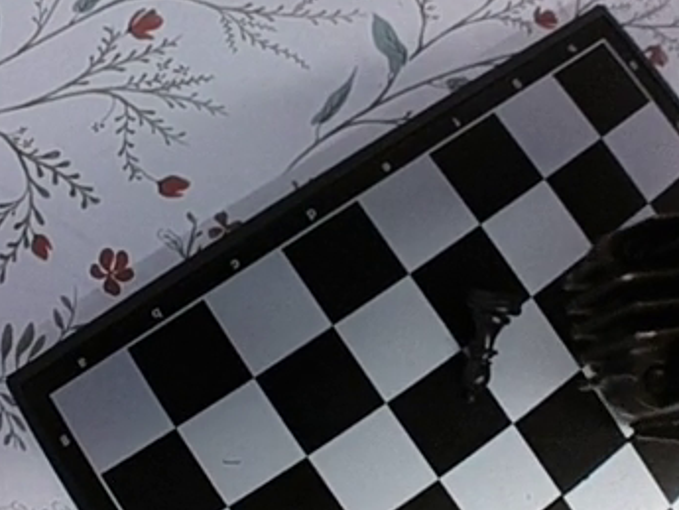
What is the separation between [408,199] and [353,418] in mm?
78

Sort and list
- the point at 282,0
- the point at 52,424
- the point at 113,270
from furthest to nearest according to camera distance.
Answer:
the point at 282,0 → the point at 113,270 → the point at 52,424

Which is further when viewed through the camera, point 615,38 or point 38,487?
point 615,38

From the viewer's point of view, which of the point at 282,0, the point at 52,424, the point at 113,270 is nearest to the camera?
the point at 52,424

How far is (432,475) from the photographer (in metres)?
0.216

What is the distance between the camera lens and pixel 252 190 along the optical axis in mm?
250

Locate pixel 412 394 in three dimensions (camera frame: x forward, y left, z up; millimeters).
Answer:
(221, -24, -47)

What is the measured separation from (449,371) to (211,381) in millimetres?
80

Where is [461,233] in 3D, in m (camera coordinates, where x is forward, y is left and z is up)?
(0.233, -0.043, 0.007)

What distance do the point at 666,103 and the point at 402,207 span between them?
12.3 cm

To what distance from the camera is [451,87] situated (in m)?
0.264

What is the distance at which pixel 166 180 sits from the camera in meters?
0.249

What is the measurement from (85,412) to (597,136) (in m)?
0.213

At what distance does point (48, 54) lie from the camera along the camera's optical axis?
25.8 centimetres

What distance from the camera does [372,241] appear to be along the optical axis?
0.231 m

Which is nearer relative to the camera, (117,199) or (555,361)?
(555,361)

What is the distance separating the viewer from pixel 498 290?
23.0cm

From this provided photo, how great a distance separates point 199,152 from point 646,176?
0.572ft

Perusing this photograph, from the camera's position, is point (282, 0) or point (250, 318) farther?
point (282, 0)

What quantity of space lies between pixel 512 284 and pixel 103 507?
161 millimetres

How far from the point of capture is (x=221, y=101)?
257 mm

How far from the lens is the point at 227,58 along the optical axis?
0.261 m

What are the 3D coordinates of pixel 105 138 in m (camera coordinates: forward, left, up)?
(0.251, 0.092, 0.045)
